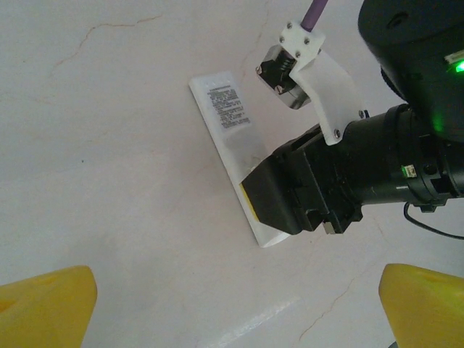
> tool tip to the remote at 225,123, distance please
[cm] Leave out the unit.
20
